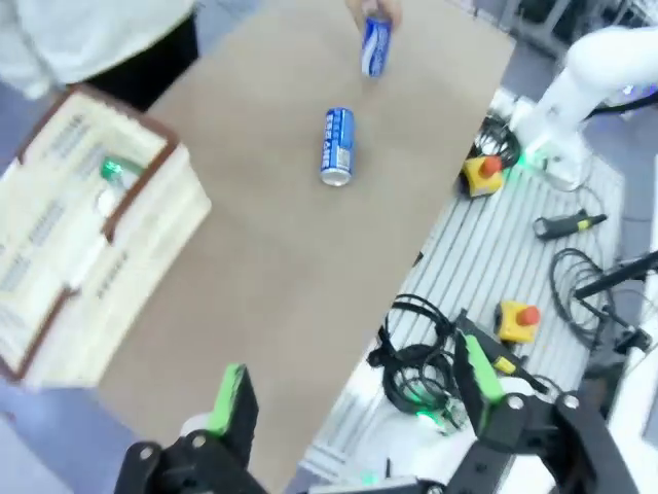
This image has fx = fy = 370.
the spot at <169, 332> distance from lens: 21 in
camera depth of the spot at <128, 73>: 28 in
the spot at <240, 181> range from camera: 25 in
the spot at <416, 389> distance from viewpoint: 25 in
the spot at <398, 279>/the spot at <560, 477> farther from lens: the spot at <398, 279>
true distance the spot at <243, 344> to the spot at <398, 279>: 10 in
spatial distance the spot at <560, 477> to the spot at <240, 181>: 24 in
